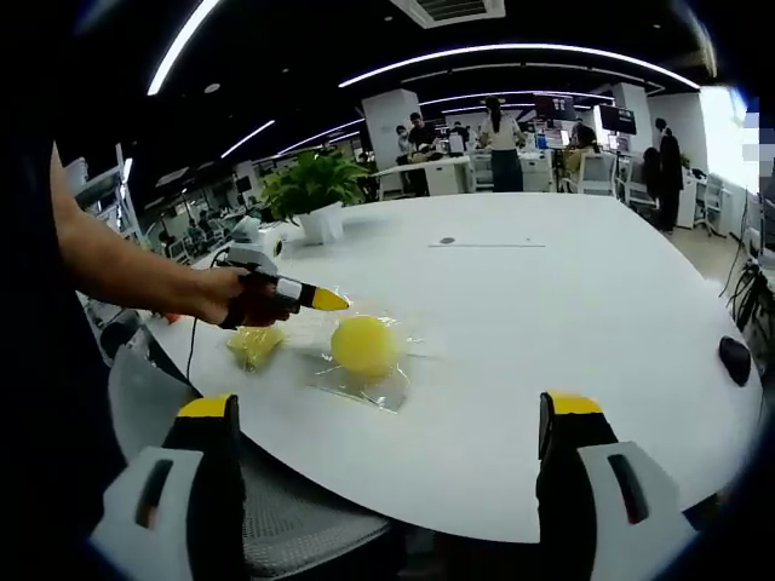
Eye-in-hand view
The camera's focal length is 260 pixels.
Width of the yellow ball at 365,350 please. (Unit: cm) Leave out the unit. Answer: 8.0
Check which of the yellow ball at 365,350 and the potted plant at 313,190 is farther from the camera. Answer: potted plant
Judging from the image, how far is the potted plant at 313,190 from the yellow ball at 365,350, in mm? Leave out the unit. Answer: 579
